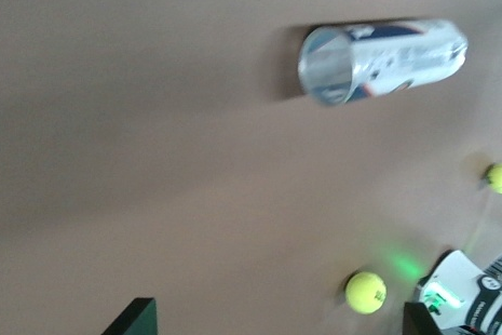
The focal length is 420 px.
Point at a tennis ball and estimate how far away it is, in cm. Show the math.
Location: (364, 291)
Edges: (365, 272), (365, 313)
Apparent size = 313 - 272 = 41 px
Actual size ≈ 6.8 cm
Distance = focal length × actual size / apparent size = 420 × 6.8 / 41 = 69.7 cm
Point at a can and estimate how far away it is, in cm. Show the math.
Location: (357, 62)
Edges: (380, 24), (385, 93)
Apparent size = √((385 - 380)² + (93 - 24)²) = 69 px
Actual size ≈ 6.8 cm
Distance = focal length × actual size / apparent size = 420 × 6.8 / 69 = 41.4 cm
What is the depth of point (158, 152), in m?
0.361
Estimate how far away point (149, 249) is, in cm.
40.0
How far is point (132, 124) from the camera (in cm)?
33.4
